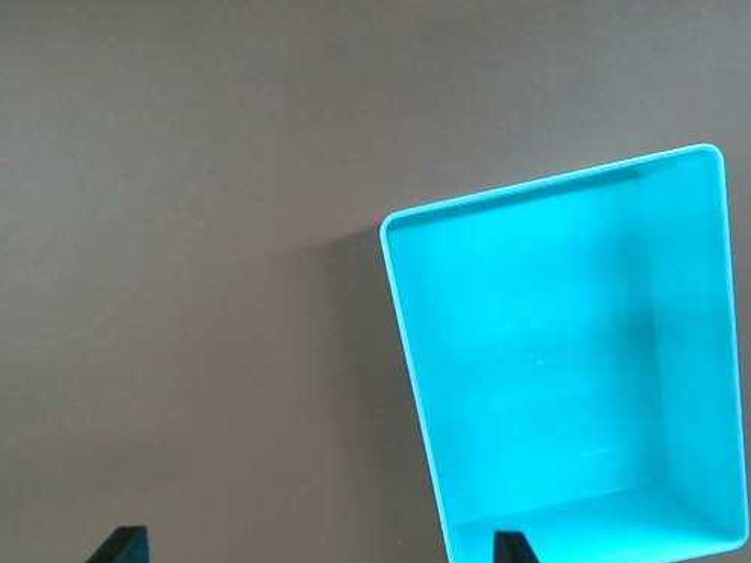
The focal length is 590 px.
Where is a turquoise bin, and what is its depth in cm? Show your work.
Pixel: (565, 308)
Endpoints: (418, 410), (734, 343)
Apparent span = sqrt((734 - 418)^2 + (410 - 343)^2) = 323 px
Physical span ≈ 25.7 cm
Depth = focal length * physical span / apparent span = 590 * 25.7 / 323 = 46.9 cm
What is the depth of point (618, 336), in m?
0.527
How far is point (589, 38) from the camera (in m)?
0.472
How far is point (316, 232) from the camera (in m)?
0.499
